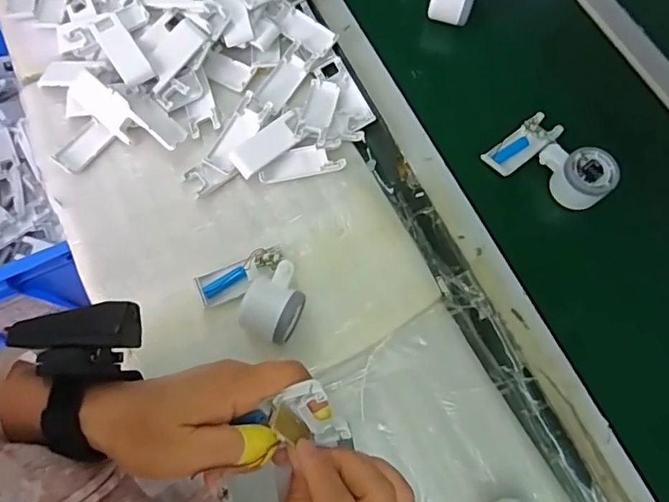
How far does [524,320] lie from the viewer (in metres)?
0.573

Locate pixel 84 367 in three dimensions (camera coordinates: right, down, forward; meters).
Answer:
(-0.145, 0.067, 0.291)

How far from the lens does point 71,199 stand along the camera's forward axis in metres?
0.597

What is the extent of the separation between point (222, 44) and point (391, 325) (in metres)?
0.421

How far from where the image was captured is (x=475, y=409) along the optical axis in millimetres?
536

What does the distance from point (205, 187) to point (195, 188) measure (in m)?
0.012

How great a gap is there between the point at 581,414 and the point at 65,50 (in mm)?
754

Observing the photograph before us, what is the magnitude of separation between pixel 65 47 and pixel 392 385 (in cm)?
59.3

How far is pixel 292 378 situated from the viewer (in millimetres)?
298

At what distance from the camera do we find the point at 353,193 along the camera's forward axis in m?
0.604

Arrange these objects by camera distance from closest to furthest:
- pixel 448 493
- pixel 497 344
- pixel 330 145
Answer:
1. pixel 448 493
2. pixel 497 344
3. pixel 330 145

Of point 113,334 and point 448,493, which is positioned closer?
point 113,334

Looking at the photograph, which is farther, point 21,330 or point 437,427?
point 437,427

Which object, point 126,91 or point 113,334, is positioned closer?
point 113,334

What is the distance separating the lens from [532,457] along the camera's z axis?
0.526 meters

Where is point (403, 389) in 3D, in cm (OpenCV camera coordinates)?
(7.2, 14.5, 54.3)

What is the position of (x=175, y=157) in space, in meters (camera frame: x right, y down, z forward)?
(-0.197, -0.116, 0.619)

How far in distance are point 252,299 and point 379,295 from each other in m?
0.142

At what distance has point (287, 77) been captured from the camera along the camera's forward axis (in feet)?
2.138

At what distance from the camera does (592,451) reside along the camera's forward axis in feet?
1.729

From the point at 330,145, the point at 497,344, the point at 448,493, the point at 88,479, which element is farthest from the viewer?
the point at 330,145

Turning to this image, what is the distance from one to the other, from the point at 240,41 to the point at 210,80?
63 mm

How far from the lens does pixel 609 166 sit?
58.5 cm
